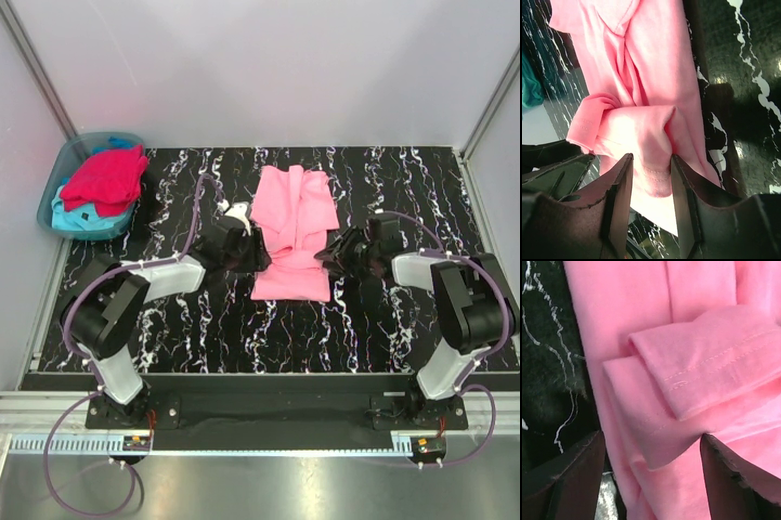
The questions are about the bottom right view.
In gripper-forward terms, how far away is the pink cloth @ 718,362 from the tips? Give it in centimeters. roughly 2.8 cm
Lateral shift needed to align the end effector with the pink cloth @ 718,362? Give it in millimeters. right by 31 mm
